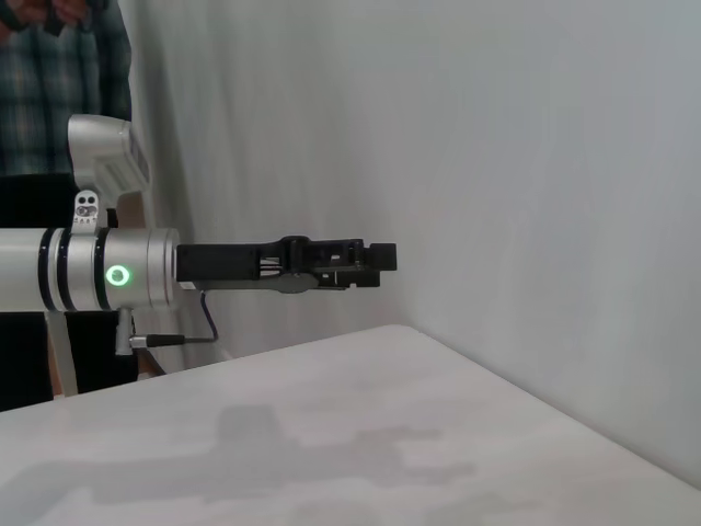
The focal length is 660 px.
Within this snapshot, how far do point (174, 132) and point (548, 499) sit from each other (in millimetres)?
1448

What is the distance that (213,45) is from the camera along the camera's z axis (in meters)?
1.372

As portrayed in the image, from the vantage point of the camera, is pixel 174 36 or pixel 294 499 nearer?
pixel 294 499

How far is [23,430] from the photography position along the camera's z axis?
671 millimetres

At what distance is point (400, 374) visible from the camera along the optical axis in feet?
2.481

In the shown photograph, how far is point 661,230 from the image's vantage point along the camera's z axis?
21.42 inches

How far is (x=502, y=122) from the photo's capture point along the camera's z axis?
2.237 feet

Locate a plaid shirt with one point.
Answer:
(66, 89)

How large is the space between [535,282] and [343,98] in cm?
42.5

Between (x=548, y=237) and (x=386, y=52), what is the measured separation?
34.1 centimetres

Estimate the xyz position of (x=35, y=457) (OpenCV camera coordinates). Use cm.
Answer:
(-29.9, 17.9, 62.1)

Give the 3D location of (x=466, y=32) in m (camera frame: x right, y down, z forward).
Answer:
(0.115, -0.246, 0.708)

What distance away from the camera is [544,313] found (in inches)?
26.54

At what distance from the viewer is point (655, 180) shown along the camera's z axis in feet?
1.772

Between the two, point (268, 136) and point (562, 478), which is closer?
point (562, 478)

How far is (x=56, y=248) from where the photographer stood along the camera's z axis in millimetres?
418

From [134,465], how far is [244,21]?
869 mm

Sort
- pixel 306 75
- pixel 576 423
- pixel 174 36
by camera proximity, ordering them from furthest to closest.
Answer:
1. pixel 174 36
2. pixel 306 75
3. pixel 576 423
